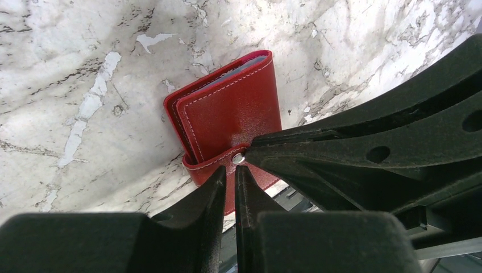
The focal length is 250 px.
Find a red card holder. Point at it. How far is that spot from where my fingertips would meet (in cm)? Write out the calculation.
Where the fingertips would meet: pixel (231, 170), depth ≈ 14.9 cm
Red card holder: pixel (223, 110), depth ≈ 14.5 cm
Ahead = object depth - fingertip depth = 14.5 - 14.9 = -0.4 cm
Right of the fingertips ≈ -0.4 cm
Down from the fingertips ≈ -3.6 cm
Total distance = √(ahead² + right² + down²) = √((-0.4)² + (-0.4)² + (-3.6)²) = 3.6 cm
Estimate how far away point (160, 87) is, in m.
0.137
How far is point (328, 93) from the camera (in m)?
0.245
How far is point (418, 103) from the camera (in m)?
0.100
